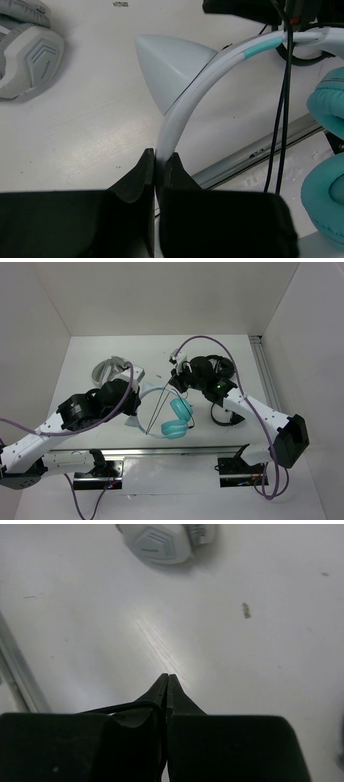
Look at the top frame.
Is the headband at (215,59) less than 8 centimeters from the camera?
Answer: Nope
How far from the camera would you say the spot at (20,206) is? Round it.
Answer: 4 centimeters
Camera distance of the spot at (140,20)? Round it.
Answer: 44 centimeters
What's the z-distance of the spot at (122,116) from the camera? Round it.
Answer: 43 centimeters
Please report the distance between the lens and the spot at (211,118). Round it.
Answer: 44 centimeters
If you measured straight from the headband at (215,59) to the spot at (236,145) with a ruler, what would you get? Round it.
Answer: 35 centimeters
